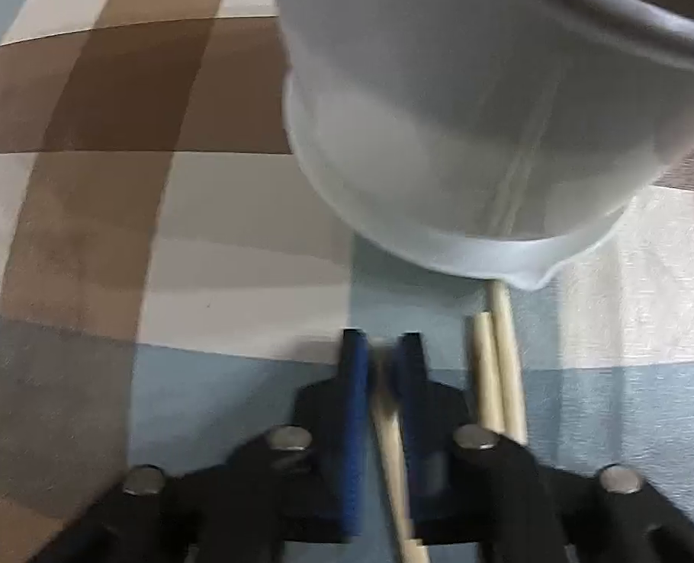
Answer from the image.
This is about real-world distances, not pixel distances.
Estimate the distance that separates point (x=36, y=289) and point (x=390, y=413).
They're about 119 millimetres apart.
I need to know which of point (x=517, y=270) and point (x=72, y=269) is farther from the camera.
Looks like point (x=72, y=269).
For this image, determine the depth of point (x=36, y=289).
Close to 133 millimetres.
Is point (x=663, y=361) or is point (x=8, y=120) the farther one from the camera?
Point (x=8, y=120) is further.
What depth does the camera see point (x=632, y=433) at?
The camera is 118 millimetres from point (x=632, y=433).
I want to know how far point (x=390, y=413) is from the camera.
Roughly 122 millimetres from the viewpoint.
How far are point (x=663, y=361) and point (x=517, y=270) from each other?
65 millimetres
